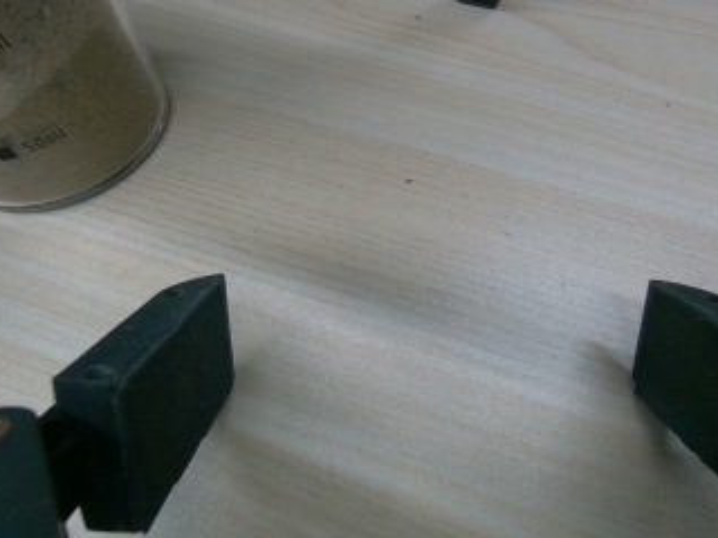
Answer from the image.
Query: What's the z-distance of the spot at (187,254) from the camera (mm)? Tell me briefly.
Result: I'd estimate 118 millimetres.
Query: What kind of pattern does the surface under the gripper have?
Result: Pale streaky wood grain
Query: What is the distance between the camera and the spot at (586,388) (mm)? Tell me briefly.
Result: Estimated at 97 millimetres.
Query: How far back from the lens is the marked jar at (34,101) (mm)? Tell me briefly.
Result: Somewhere near 102 millimetres.
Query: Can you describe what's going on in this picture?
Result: Two dark gripper jaws are spread apart over a pale, wood-look surface, with nothing held between them. A clear container with volume markings and something brownish inside stands at the upper left. A bit of a small black object shows at the top edge.
